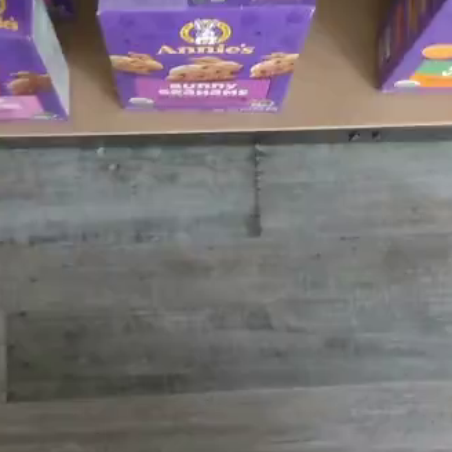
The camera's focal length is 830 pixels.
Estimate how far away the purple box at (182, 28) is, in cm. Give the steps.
Physical size ≈ 13.6 cm
Opposite edges: (102, 28), (307, 28)
Apparent size = 307 - 102 = 205 px
Distance = focal length * physical size / apparent size = 830 * 13.6 / 205 = 55.1 cm
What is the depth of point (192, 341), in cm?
76.7
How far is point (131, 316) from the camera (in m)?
0.771
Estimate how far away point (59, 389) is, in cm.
76.2
